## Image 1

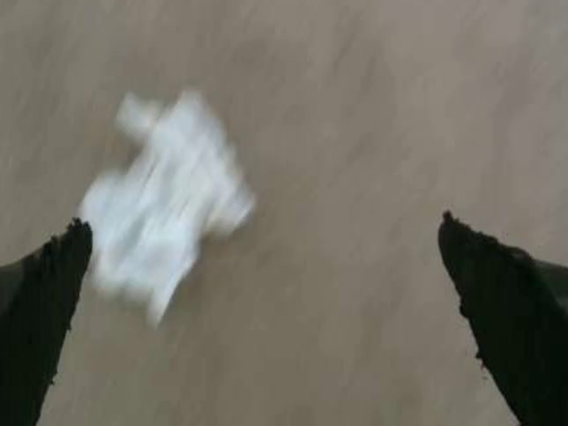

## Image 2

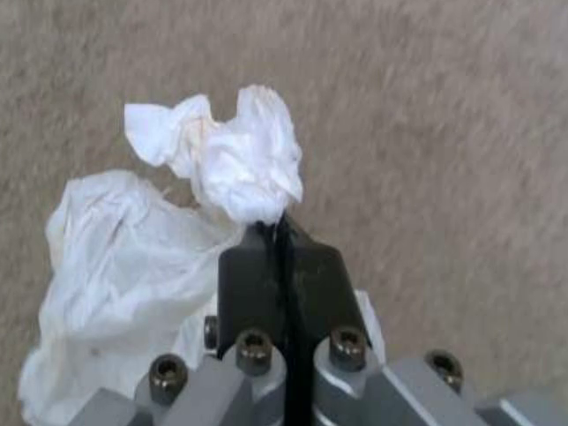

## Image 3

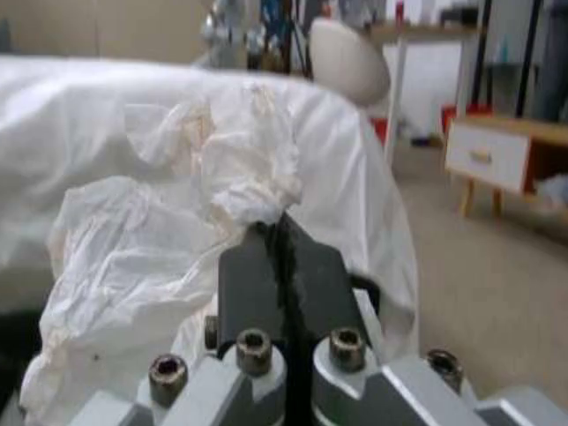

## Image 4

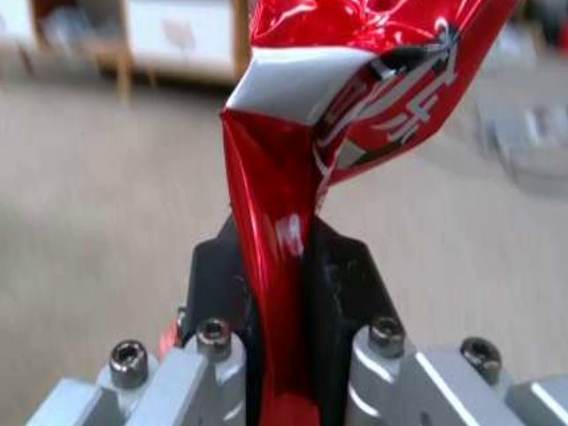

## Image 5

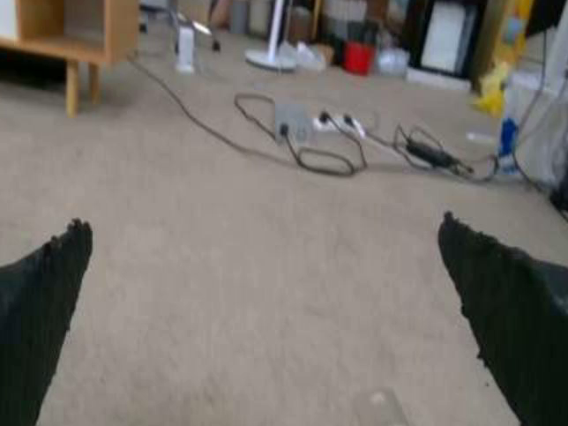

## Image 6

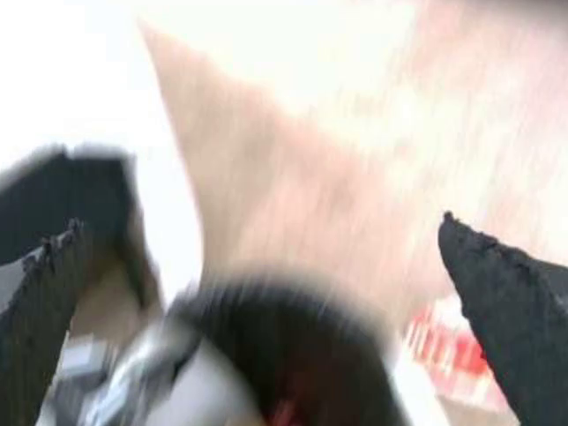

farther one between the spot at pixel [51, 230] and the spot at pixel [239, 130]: The spot at pixel [239, 130].
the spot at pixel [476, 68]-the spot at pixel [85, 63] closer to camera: The spot at pixel [85, 63].
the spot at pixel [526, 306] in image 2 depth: 165mm.
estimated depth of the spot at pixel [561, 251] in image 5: 1259mm.
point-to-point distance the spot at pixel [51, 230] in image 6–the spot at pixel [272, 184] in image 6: 523mm.
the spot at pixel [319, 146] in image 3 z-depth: 612mm.
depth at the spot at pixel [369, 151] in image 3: 671mm.
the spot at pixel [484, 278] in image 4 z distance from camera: 857mm.
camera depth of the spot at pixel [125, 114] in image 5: 1472mm.
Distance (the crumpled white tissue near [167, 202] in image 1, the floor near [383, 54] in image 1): 194mm.
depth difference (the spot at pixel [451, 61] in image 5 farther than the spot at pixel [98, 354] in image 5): 2810mm.
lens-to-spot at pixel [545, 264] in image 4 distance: 901mm.
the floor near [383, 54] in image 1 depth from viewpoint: 356mm.
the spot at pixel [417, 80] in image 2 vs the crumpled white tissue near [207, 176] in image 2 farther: The spot at pixel [417, 80] in image 2.
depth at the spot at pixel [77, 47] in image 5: 1324mm.
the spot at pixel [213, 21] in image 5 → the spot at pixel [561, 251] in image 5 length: 3113mm.
